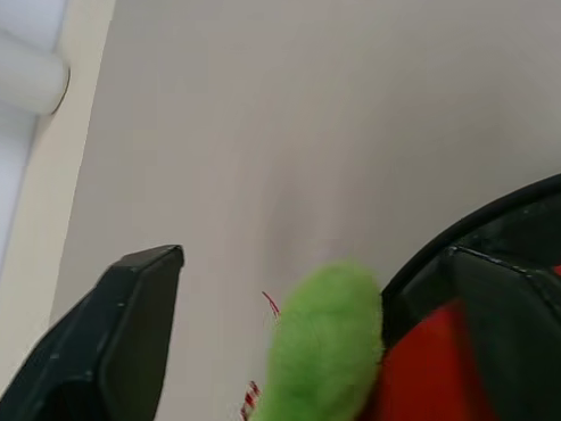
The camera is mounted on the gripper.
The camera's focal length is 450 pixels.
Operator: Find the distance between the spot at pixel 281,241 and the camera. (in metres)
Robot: About 0.184 metres.
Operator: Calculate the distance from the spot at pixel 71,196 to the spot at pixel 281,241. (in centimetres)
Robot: About 30.4 centimetres.
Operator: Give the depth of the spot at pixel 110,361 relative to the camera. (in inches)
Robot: About 2.4 inches.
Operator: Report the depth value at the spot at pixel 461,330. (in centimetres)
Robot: About 9.8 centimetres.
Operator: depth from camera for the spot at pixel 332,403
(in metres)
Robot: About 0.110 metres.
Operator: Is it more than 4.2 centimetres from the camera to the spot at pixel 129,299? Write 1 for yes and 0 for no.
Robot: 1
